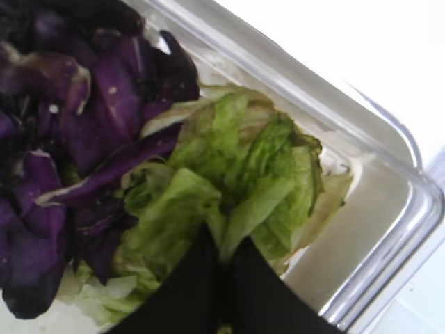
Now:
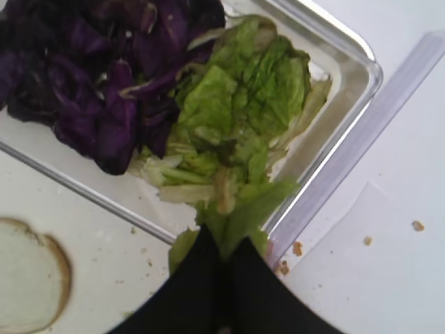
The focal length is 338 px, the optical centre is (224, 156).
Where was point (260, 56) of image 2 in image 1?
[249, 147]
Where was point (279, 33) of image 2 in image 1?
[277, 109]
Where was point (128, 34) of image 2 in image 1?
[53, 109]
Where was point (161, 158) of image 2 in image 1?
[104, 283]
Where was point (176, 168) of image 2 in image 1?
[126, 299]
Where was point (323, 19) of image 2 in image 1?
[341, 92]
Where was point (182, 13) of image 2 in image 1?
[132, 84]
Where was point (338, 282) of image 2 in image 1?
out of view
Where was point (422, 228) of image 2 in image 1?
out of view
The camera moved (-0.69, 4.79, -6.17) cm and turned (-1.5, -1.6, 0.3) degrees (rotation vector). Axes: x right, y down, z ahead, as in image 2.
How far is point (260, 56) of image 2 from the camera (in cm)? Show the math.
Same point in image 1: (249, 147)
Lens distortion: small
Corrected for the turn = (249, 147) rotated by (1.5, 1.6, -0.3) degrees = (258, 138)
Parallax in y = 138 - 56 = 82 px
Pixels from centre = 138 - 156 = -18 px
Depth = (focal length * move down - pixels from centre * move ahead) / parallax = (338 * 4.79 - (-18) * (-6.17)) / 82 = (1619.02 - 111.06) / 82 = 1507.96 / 82 = 18.4 cm
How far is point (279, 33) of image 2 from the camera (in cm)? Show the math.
Same point in image 1: (277, 109)
Lens distortion: small
Corrected for the turn = (277, 109) rotated by (1.5, 1.6, -0.3) degrees = (287, 99)
Parallax in y = 99 - 33 = 66 px
Pixels from centre = 99 - 156 = -57 px
Depth = (focal length * move down - pixels from centre * move ahead) / parallax = (338 * 4.79 - (-57) * (-6.17)) / 66 = (1619.02 - 351.69) / 66 = 1267.33 / 66 = 19.2 cm
